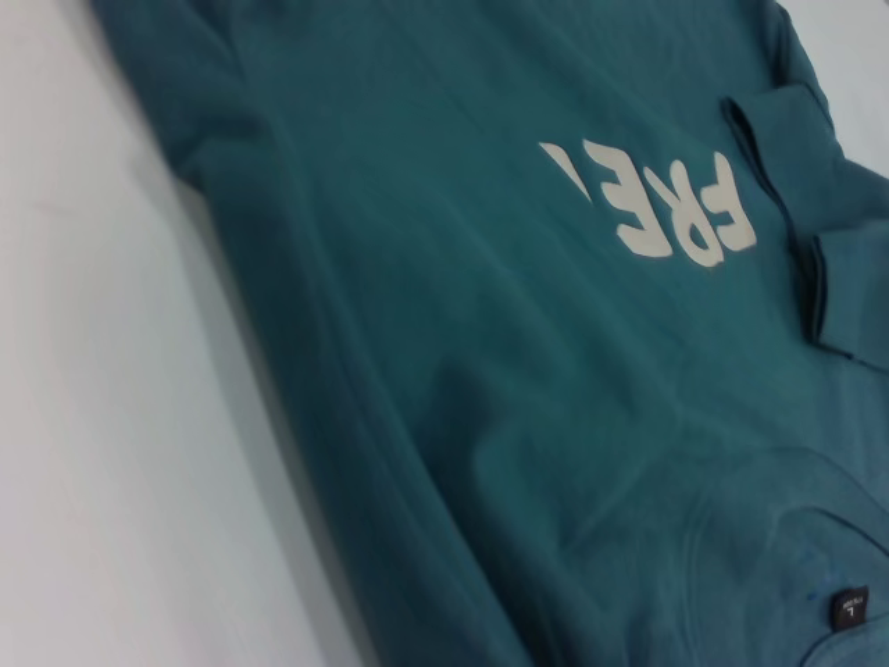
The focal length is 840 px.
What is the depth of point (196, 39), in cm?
22.7
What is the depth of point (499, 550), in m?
0.214
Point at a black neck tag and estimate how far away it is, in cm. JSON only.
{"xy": [848, 609], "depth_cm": 31.2}
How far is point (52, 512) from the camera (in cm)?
16.8
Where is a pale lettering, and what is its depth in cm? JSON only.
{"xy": [650, 242], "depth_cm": 34.4}
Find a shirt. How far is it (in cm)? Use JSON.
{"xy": [459, 417], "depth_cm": 22.6}
